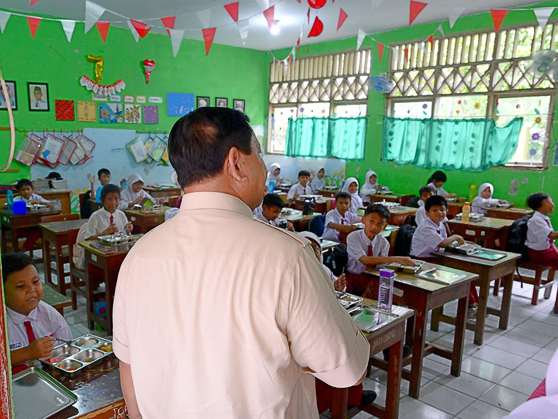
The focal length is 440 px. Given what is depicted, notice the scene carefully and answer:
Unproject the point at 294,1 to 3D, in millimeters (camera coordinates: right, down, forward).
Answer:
(235, -3253, 6851)

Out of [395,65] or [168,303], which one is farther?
[395,65]

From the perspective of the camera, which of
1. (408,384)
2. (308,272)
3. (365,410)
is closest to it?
(308,272)

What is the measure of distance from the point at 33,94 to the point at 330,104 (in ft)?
19.5

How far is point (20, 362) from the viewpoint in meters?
1.75

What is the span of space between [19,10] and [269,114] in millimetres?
5814

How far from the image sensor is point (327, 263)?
3.84 m

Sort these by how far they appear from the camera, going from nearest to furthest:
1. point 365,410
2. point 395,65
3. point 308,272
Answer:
point 308,272
point 365,410
point 395,65

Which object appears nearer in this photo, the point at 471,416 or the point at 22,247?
the point at 471,416

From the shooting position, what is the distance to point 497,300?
495 centimetres

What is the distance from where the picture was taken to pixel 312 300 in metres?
0.95

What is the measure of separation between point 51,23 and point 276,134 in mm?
5577

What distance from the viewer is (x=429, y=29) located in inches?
323

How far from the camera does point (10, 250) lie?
561 cm

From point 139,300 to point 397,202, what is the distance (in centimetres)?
752

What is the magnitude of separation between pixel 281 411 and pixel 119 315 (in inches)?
19.4

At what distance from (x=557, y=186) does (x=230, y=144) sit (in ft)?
24.4

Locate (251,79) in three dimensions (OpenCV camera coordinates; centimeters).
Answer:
(-68, -323, 1085)

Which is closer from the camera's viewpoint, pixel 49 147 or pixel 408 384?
pixel 408 384

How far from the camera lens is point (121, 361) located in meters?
1.22

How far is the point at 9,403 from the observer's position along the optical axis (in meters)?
1.00

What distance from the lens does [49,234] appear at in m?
4.50

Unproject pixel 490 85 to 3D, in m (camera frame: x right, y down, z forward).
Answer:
(3.55, -2.08, 7.44)
